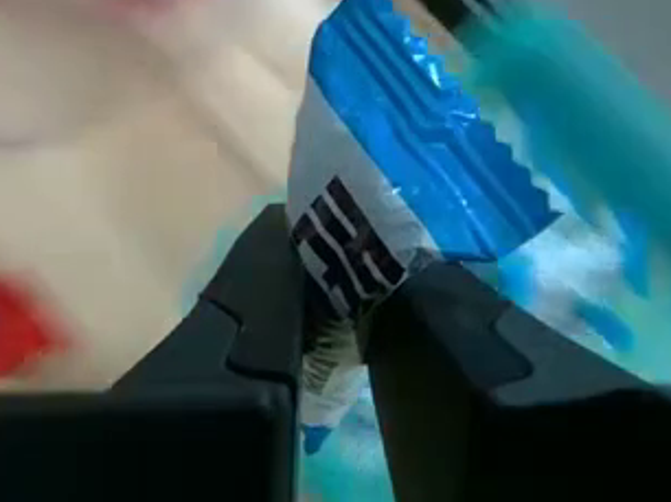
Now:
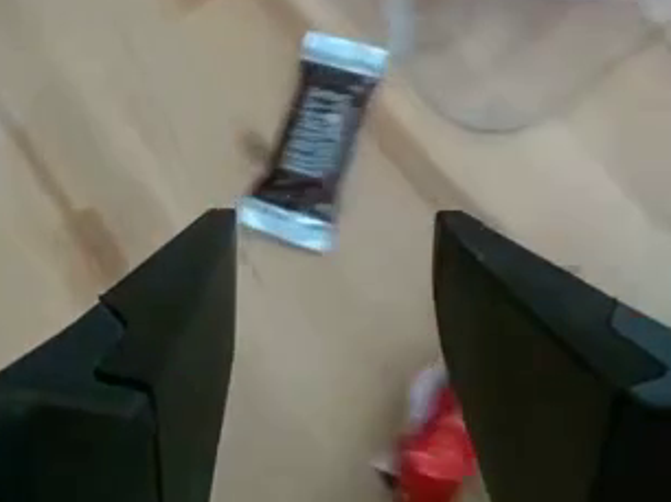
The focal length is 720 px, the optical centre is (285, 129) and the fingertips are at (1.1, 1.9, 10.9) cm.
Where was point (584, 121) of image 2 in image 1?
[98, 148]
